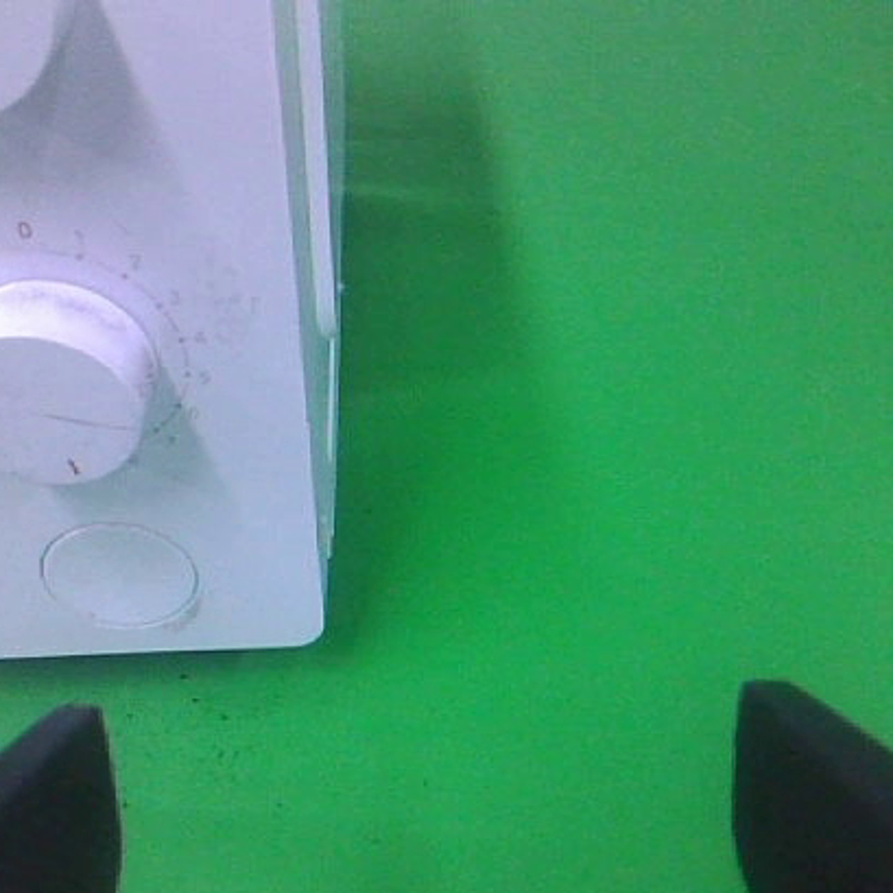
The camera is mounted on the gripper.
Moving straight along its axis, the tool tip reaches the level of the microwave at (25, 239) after 10.0 cm.
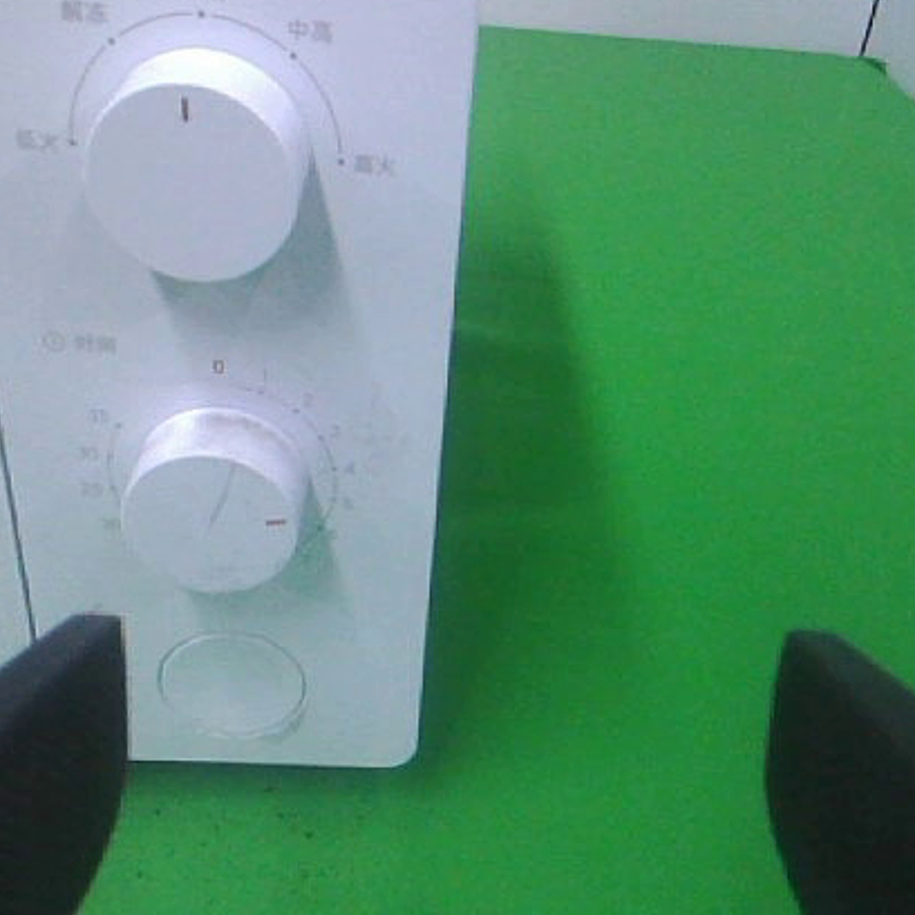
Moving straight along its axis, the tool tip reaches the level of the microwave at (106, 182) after 9.4 cm.
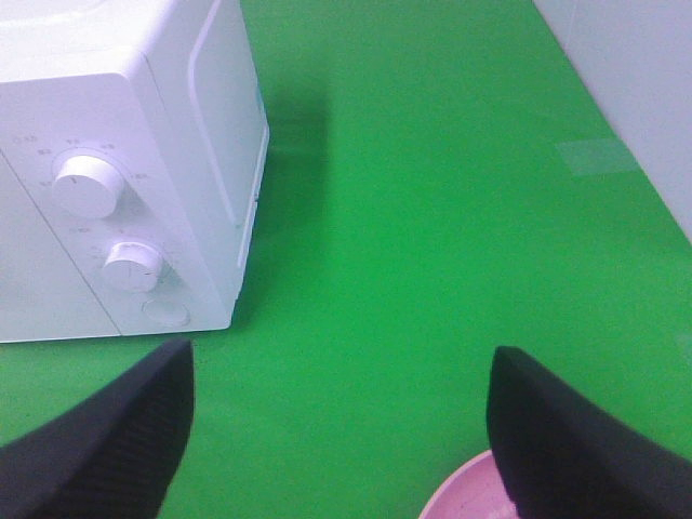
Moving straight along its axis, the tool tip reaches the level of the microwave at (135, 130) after 21.8 cm.
